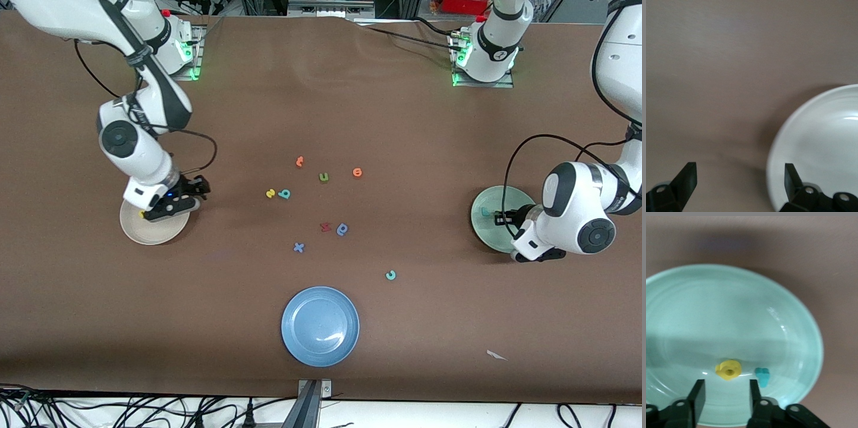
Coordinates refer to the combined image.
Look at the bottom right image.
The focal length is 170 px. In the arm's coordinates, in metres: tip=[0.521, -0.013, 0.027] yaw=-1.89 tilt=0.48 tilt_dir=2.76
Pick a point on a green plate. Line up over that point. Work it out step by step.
Green plate: at (661, 317)
Spot straight below the gripper: (728, 373)
Offset right in the picture ≈ -0.059 m
Offset up in the picture ≈ 0.061 m
Picture right, in the arm's axes = (cos(yaw), sin(yaw)) = (cos(-1.89), sin(-1.89)) = (-0.314, -0.949)
Picture up, in the arm's axes = (-sin(yaw), cos(yaw)) = (0.949, -0.314)
Move = offset right × picture right + offset up × picture up = -0.059 × (-0.314, -0.949) + 0.061 × (0.949, -0.314) = (0.076, 0.037) m
Goal = tip + move = (0.521, -0.013) + (0.076, 0.037) = (0.597, 0.024) m
Length of the move = √(0.076² + 0.037²) = 0.085 m
Lined up to begin with (within 0.02 m)? 0.085 ≥ 0.02, so no
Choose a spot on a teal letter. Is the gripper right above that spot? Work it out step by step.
Teal letter: at (762, 376)
Spot straight below the gripper: (728, 373)
Offset right in the picture ≈ 0.037 m
Offset up in the picture ≈ -0.011 m
Picture right, in the arm's axes = (cos(yaw), sin(yaw)) = (cos(-1.89), sin(-1.89)) = (-0.314, -0.949)
Picture up, in the arm's axes = (-sin(yaw), cos(yaw)) = (0.949, -0.314)
Move = offset right × picture right + offset up × picture up = 0.037 × (-0.314, -0.949) + (-0.011) × (0.949, -0.314) = (-0.022, -0.032) m
Goal = tip + move = (0.521, -0.013) + (-0.022, -0.032) = (0.499, -0.045) m
Length of the move = √((-0.022)² + (-0.032)²) = 0.039 m
Lined up (within 0.02 m)? 0.039 ≥ 0.02, so no
